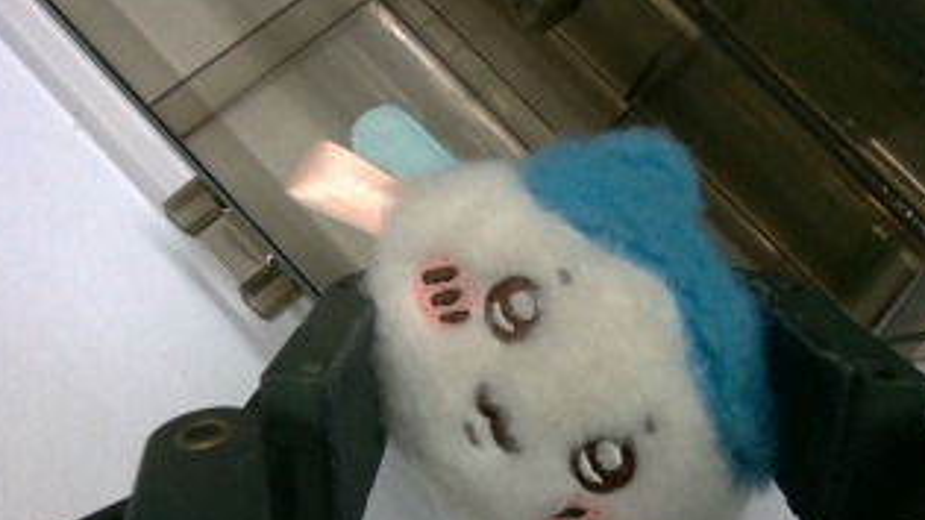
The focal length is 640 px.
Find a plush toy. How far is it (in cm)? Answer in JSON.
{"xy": [579, 409], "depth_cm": 6.3}
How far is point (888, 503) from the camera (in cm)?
6.6
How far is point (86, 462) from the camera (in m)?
0.138
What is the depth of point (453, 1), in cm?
17.3
